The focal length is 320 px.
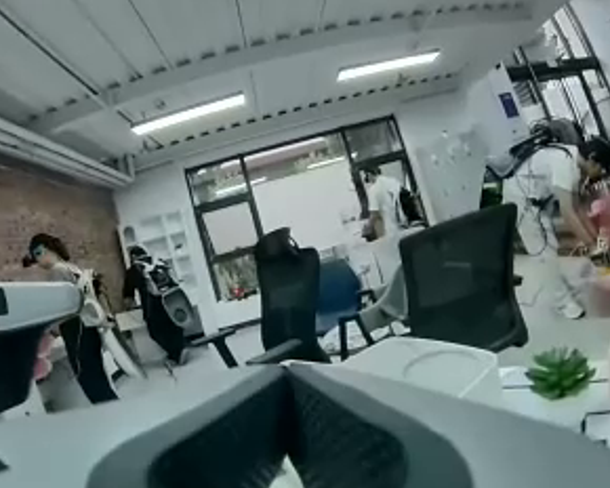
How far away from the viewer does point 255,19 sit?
86.81 inches

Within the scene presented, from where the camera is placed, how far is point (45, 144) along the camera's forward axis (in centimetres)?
234.7

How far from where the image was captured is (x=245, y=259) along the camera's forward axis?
13.461 feet

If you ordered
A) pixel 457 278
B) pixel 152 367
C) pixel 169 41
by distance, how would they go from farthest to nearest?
1. pixel 152 367
2. pixel 169 41
3. pixel 457 278

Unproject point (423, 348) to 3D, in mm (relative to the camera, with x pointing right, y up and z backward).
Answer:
(164, -146, -425)

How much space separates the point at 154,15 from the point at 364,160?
10.054 ft

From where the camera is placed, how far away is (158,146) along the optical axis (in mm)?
4042

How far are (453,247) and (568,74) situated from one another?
613.9cm

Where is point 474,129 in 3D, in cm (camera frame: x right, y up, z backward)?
(246.8, 160.0, -411.5)

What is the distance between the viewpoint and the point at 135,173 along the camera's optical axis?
4.00 m

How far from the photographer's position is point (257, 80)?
3.18m

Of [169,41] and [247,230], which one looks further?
[247,230]

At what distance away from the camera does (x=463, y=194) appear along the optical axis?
4017 mm

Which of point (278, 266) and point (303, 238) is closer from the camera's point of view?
point (278, 266)

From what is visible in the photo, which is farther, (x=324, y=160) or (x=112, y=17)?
(x=324, y=160)

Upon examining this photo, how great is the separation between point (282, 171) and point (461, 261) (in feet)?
10.77

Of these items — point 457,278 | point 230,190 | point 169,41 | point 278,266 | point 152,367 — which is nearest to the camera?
point 457,278

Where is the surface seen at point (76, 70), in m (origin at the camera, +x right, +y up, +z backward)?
(-1.916, 1.417, -2.042)

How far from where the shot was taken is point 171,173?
402.3 centimetres

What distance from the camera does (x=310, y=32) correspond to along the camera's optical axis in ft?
8.43

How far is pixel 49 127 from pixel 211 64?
1.73 metres

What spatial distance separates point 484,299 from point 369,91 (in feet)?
12.66

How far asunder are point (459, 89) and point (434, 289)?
431.9 centimetres
